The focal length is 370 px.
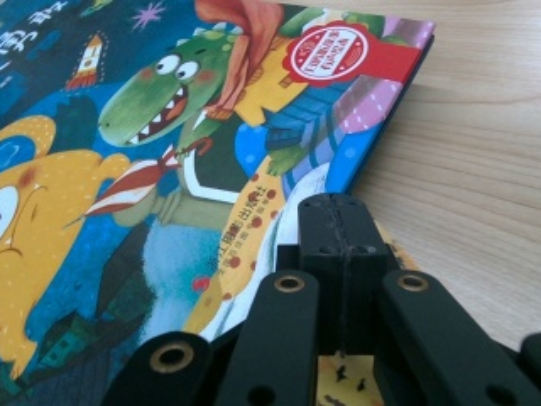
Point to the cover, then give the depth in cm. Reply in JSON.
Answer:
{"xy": [110, 170], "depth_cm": 13.7}

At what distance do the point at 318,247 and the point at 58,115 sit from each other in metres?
0.160

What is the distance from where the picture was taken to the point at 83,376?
90 mm

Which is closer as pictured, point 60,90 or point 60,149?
point 60,149

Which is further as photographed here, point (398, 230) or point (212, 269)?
point (398, 230)

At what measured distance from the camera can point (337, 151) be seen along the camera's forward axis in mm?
100

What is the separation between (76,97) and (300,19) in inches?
4.44

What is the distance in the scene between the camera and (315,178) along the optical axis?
9.8 centimetres

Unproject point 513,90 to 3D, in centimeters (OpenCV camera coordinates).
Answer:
(9.9, -4.6, 14.1)

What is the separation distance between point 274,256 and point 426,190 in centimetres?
7.3

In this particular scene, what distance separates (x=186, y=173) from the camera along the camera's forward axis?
0.387 ft

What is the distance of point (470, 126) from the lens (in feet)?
0.458

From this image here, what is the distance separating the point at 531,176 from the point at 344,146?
75 millimetres

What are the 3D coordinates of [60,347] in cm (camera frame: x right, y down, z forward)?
(-5.3, 3.6, 9.6)

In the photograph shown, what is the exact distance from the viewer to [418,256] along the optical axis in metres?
0.122

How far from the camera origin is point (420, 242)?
12.4cm

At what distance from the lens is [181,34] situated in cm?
17.8

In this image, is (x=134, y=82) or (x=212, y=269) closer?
(x=212, y=269)
